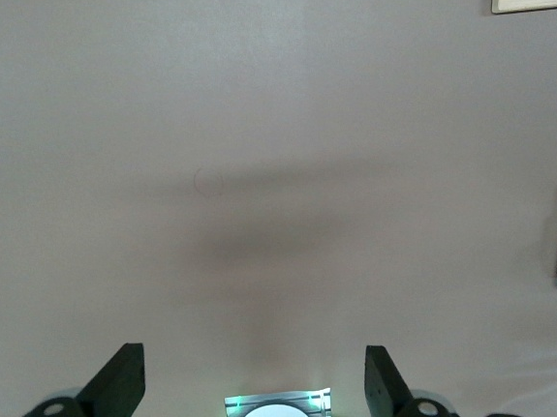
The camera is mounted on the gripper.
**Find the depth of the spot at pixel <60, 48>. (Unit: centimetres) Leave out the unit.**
49.3

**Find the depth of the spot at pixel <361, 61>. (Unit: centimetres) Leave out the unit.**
51.0

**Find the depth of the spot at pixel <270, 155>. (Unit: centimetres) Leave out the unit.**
54.7

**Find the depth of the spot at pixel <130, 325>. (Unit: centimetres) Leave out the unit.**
63.0

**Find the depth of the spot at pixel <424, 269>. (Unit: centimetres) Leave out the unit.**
61.5

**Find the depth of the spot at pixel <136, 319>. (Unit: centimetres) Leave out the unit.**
62.7

